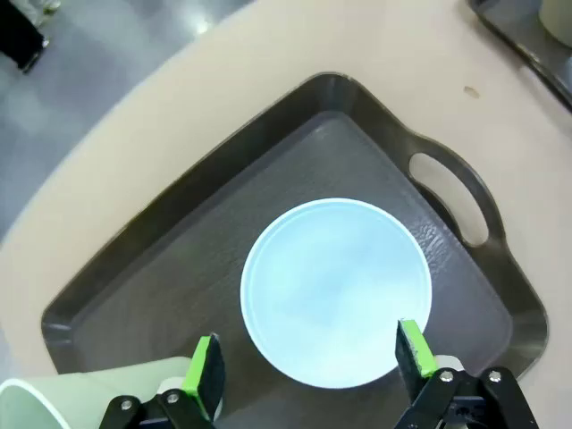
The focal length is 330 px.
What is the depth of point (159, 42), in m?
1.404
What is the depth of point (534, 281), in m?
0.209
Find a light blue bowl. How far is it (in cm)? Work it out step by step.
Pixel: (335, 290)
Endpoints: (276, 367), (392, 216)
Apparent span = √((392 − 276)² + (367 − 216)²) = 190 px
True span ≈ 11.4 cm
Depth = focal length × true span / apparent span = 330 × 11.4 / 190 = 19.8 cm
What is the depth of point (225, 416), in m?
0.233
